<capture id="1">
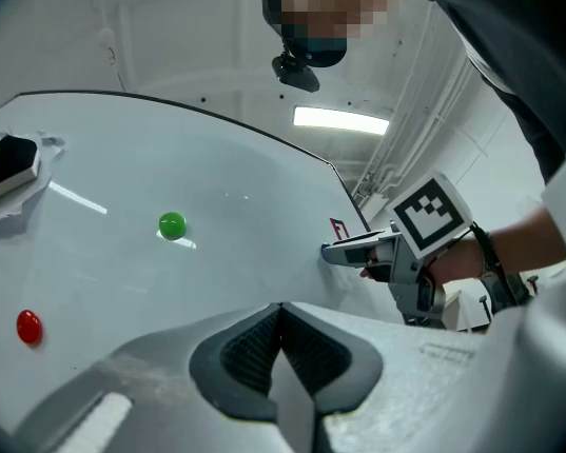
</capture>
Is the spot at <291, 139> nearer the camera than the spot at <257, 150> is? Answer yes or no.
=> No.
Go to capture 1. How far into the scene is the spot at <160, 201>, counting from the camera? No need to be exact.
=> Approximately 17 cm.
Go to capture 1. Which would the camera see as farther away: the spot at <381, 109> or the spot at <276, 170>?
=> The spot at <381, 109>.
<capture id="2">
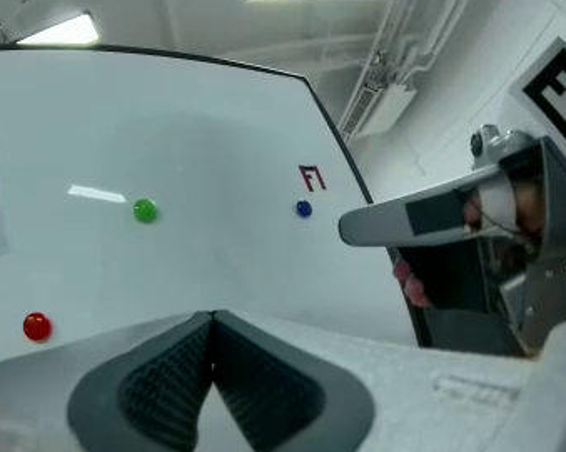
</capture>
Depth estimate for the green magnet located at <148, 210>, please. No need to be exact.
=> Approximately 28 cm.
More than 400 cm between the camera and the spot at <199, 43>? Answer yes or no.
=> No.
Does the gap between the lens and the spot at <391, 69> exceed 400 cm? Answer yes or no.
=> No.
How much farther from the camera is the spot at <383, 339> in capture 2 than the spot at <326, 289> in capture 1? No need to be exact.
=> 21 cm.
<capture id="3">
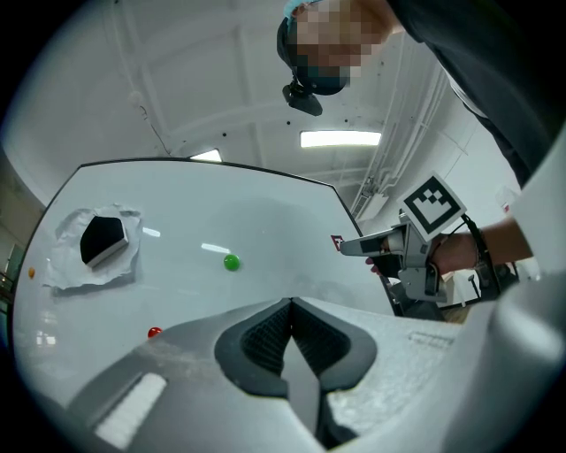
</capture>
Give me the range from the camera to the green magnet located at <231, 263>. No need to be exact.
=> Approximately 24 cm.
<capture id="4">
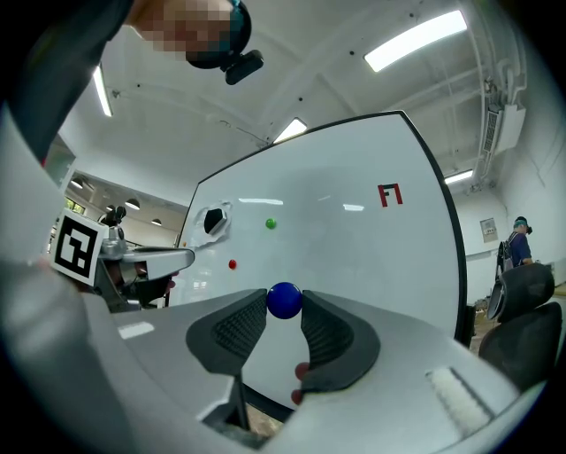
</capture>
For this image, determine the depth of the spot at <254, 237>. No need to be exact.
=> Approximately 41 cm.
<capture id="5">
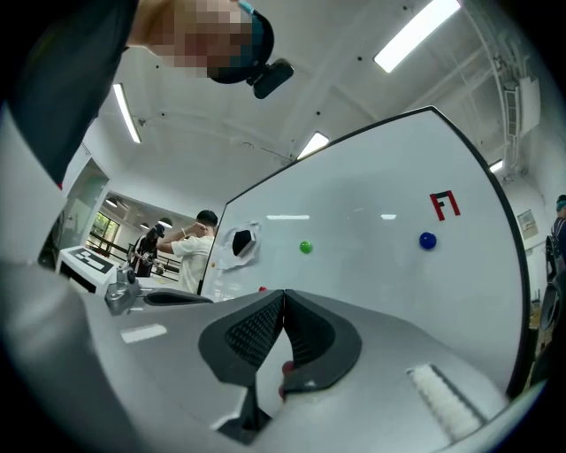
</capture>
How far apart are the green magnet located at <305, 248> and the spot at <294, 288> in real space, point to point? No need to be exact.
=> Approximately 11 cm.
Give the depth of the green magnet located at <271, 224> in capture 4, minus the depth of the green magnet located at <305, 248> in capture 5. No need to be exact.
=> 5 cm.
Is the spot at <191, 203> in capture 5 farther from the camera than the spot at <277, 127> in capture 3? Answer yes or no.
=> Yes.
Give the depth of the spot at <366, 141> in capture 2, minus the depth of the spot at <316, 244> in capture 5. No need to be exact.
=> 408 cm.
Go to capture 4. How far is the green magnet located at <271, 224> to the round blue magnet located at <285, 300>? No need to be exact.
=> Approximately 29 cm.
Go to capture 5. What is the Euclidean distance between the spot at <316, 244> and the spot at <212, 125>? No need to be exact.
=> Approximately 329 cm.
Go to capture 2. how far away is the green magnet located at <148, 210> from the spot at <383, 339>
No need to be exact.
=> Approximately 43 cm.
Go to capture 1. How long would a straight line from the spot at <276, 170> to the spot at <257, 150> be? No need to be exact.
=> Approximately 7 cm.
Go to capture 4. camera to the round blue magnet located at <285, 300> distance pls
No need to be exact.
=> Approximately 10 cm.
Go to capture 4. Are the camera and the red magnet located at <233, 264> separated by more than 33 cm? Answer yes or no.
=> Yes.
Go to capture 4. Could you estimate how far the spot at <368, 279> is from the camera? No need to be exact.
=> Approximately 23 cm.
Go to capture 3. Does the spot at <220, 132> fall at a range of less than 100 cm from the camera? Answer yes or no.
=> No.
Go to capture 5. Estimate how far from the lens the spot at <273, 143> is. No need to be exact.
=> Approximately 258 cm.
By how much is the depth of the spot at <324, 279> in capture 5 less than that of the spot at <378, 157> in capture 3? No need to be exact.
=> 198 cm.
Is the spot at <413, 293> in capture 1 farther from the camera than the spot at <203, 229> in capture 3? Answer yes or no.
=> No.
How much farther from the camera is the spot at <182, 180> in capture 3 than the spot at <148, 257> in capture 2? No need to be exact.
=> 5 cm.
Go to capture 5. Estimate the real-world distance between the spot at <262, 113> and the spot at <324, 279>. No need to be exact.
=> Approximately 279 cm.
